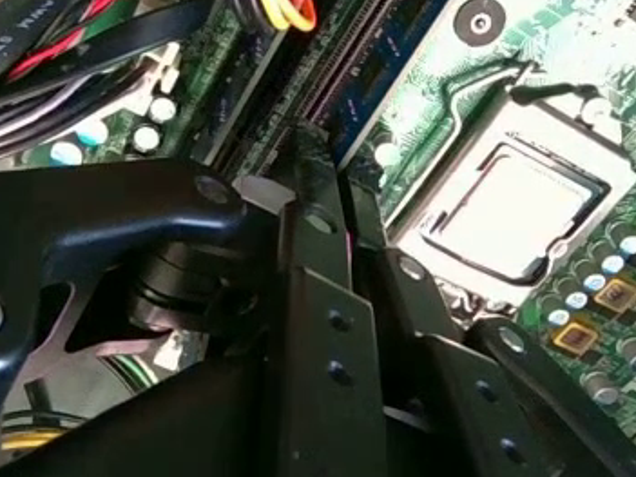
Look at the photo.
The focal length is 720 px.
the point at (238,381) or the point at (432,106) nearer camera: The point at (238,381)
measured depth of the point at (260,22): 10.5 cm
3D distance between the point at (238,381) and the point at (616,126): 13.8 cm
